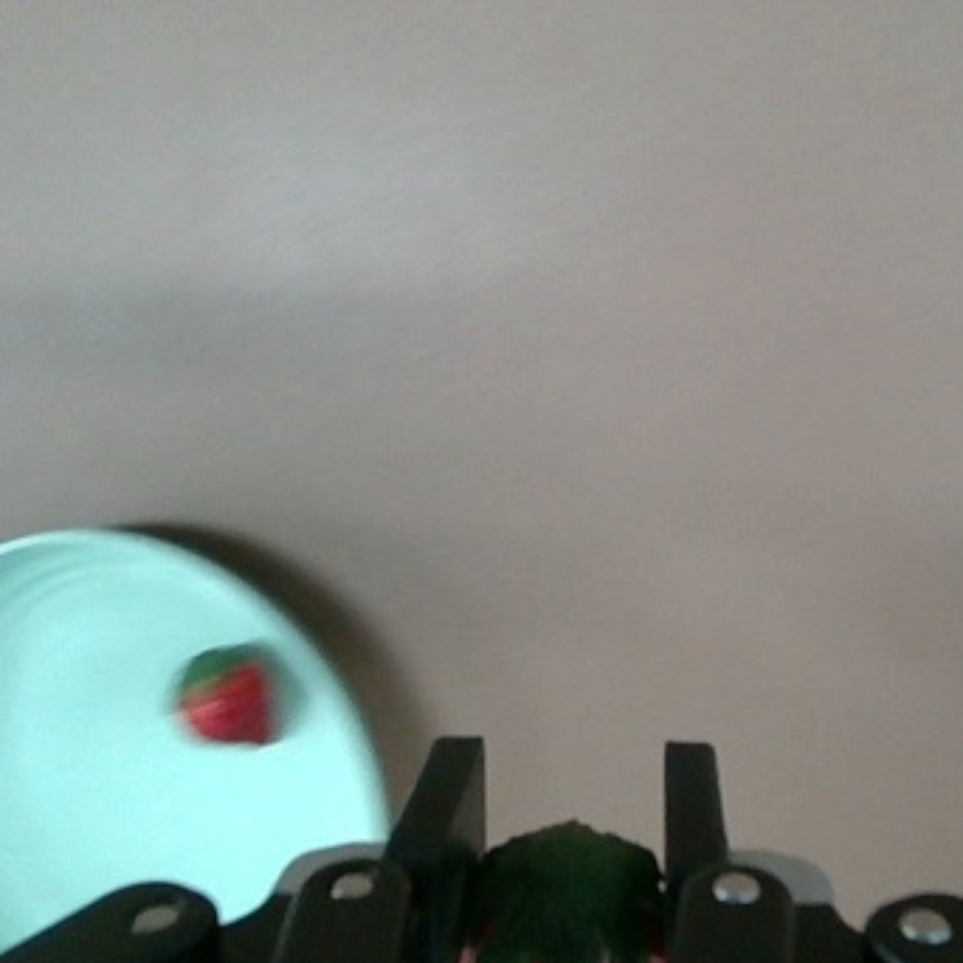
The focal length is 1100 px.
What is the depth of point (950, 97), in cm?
30.8
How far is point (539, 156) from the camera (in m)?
0.333
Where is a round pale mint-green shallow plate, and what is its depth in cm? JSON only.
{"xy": [40, 784], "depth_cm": 40.3}
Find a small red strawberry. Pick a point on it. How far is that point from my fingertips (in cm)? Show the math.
Where the fingertips would meet: pixel (571, 844), depth ≈ 16.4 cm
Small red strawberry: pixel (221, 694), depth ≈ 35.3 cm
Ahead = object depth − fingertip depth = 35.3 − 16.4 = 18.9 cm
Right of the fingertips ≈ -12.5 cm
Down from the fingertips ≈ 2.3 cm
Straight-line distance = √(ahead² + right² + down²) = √(18.9² + (-12.5)² + 2.3²) = 22.8 cm
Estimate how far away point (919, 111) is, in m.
0.310
